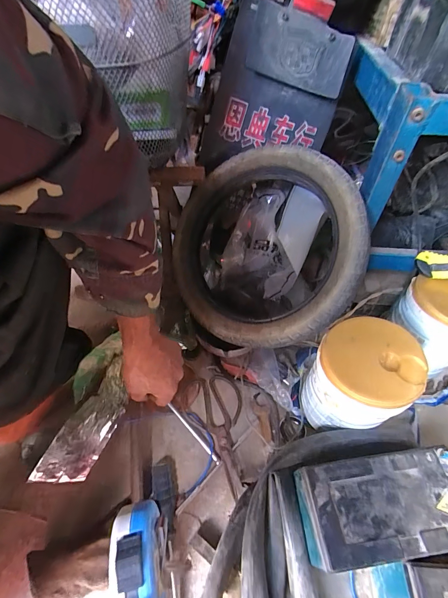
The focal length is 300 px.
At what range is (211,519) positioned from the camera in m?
0.438

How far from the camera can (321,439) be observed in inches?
16.59

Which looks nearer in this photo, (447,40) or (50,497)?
(447,40)

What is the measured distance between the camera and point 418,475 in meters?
0.357

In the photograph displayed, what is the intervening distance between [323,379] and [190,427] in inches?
9.13

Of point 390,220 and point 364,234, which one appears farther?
point 390,220

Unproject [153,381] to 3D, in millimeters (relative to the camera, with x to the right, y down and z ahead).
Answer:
(-97, 113, 420)

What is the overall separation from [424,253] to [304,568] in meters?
0.458

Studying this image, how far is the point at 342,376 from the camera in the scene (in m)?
0.378

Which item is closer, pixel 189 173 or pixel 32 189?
pixel 32 189

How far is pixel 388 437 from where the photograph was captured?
424 mm

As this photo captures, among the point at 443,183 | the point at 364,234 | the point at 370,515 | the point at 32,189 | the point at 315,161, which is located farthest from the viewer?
the point at 443,183

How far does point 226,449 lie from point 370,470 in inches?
8.17

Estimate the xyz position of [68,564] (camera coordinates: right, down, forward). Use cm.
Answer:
(-19.4, 33.1, 37.9)

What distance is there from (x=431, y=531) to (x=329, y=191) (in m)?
0.428

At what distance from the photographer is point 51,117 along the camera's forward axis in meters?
0.187

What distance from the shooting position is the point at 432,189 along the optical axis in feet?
1.878

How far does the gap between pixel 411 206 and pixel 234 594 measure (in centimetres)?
69.8

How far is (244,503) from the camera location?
0.417 meters

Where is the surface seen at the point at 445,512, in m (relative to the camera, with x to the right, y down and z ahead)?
(0.246, 0.236, 0.336)

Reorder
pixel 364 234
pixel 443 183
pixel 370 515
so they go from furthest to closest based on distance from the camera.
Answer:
pixel 443 183, pixel 364 234, pixel 370 515

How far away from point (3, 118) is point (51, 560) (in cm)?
49.1

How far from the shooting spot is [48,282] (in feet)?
1.180
